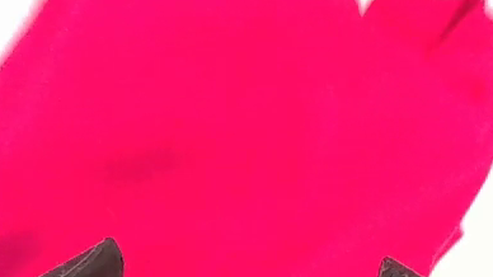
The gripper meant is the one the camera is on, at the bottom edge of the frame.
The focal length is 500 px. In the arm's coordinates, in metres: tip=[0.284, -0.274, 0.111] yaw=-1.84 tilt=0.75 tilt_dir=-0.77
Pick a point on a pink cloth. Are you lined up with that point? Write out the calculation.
Pink cloth: at (198, 104)
Where the gripper would land if lowered vertically: (170, 209)
Offset right in the picture ≈ 0.015 m
Offset up in the picture ≈ 0.046 m
Picture right, in the arm's axes = (cos(yaw), sin(yaw)) = (cos(-1.84), sin(-1.84)) = (-0.266, -0.964)
Picture up, in the arm's axes = (-sin(yaw), cos(yaw)) = (0.964, -0.266)
Move = offset right · picture right + offset up · picture up = 0.015 · (-0.266, -0.964) + 0.046 · (0.964, -0.266) = (0.040, -0.027) m
Goal = tip + move = (0.284, -0.274) + (0.040, -0.027) = (0.324, -0.301) m
Length of the move = √(0.040² + (-0.027)²) = 0.048 m
Lined up (within 0.02 m)? 0.048 ≥ 0.02, so no
